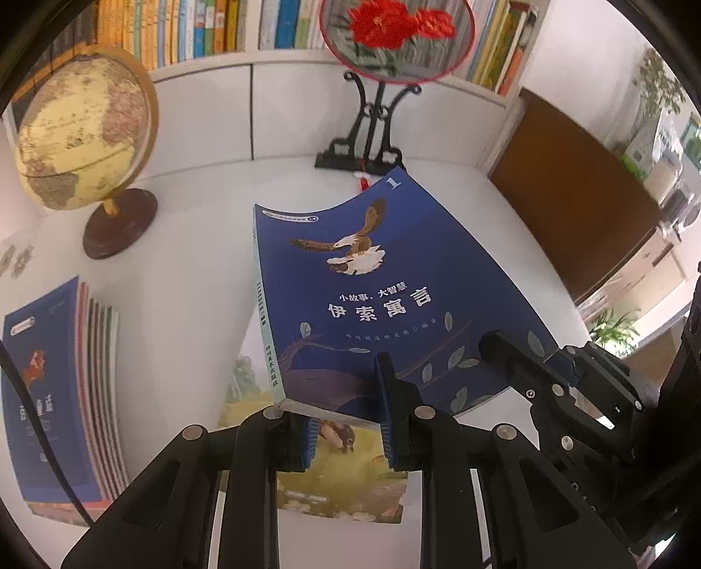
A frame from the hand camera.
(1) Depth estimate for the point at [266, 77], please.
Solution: 28.4 cm
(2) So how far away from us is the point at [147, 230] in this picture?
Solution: 28.5 cm
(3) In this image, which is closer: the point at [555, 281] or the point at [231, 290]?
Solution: The point at [231, 290]
